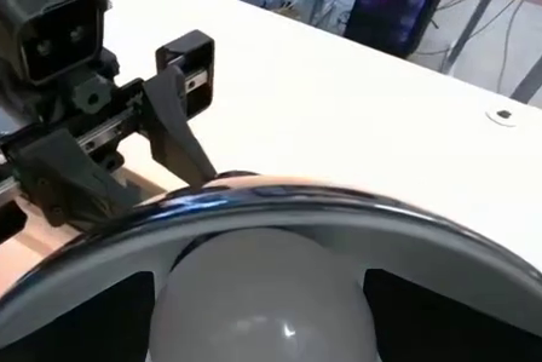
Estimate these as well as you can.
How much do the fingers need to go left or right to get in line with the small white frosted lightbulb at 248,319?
0.5 centimeters to the left.

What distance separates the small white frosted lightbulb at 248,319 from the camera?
Roughly 9.3 centimeters.

